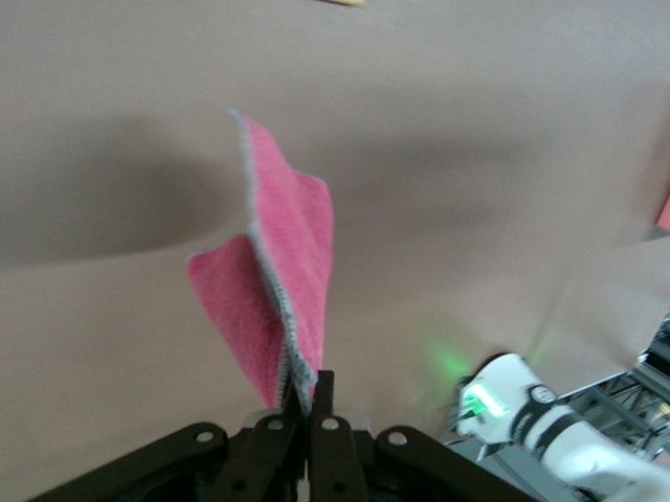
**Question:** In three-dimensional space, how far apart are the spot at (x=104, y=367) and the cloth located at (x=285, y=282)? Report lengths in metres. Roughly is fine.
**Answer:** 0.44 m

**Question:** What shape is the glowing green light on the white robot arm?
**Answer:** It's a small, elongated rectangular strip.

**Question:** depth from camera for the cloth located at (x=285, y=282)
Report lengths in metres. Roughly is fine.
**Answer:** 0.15 m

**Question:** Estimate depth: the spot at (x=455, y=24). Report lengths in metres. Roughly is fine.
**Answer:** 0.49 m

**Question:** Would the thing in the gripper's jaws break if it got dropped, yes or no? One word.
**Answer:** No

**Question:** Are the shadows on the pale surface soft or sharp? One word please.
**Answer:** Soft

